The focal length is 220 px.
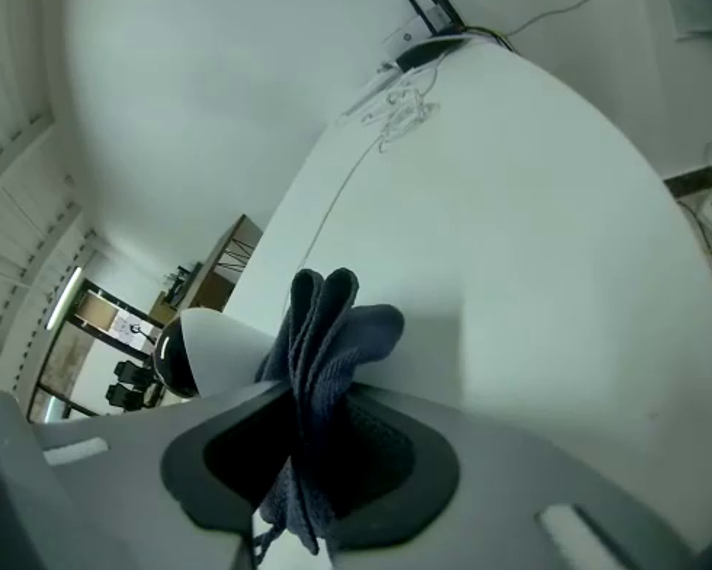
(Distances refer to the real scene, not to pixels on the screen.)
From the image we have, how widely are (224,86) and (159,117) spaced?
51.5 centimetres

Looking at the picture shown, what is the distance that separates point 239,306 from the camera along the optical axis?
361 mm

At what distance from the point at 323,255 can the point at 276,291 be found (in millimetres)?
90

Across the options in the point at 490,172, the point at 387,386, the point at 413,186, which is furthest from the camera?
the point at 413,186

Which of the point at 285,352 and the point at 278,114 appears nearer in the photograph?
the point at 285,352

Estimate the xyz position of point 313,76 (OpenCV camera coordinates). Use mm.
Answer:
(-127, -767, 606)

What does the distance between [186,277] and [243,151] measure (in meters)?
2.29

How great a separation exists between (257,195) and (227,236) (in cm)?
40.2

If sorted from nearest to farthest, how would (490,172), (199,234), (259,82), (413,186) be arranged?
(490,172)
(413,186)
(259,82)
(199,234)

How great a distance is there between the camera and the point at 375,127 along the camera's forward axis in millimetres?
361

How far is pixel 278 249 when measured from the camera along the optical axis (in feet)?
1.20

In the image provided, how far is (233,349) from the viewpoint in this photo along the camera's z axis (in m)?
0.12

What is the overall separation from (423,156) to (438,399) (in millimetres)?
226

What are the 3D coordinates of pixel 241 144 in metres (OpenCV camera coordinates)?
(-0.556, -0.716, 0.892)

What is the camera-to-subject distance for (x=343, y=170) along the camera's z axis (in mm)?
347

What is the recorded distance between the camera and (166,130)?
77.9 centimetres

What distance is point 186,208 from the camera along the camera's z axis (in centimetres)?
136.1

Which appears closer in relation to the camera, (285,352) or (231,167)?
(285,352)

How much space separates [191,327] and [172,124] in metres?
1.40

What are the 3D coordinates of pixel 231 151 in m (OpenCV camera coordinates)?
(-0.636, -0.710, 0.927)

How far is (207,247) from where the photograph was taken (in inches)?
72.49

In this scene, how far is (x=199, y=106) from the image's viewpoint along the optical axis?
69.2cm

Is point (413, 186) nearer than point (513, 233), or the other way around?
point (513, 233)
